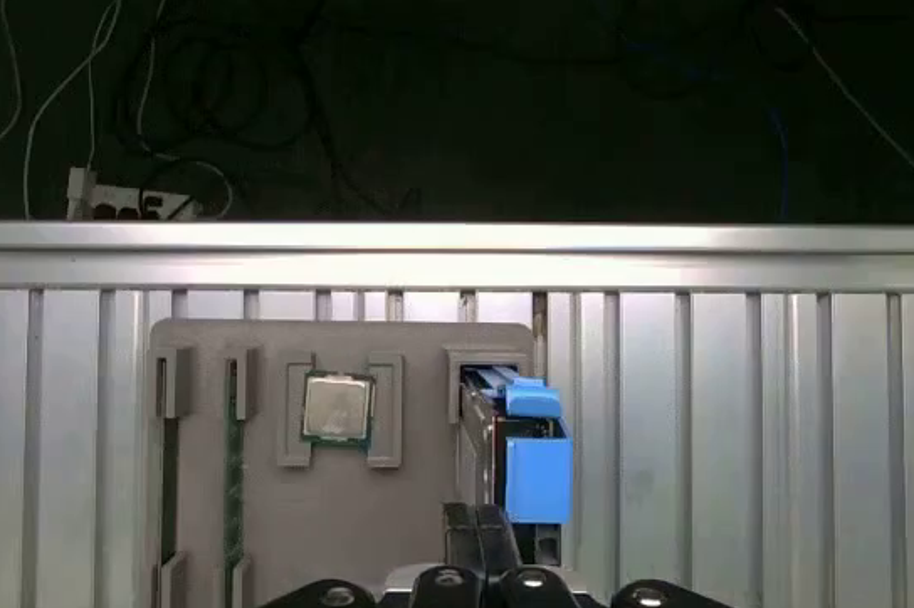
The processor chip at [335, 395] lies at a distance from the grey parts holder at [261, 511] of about 3 in.
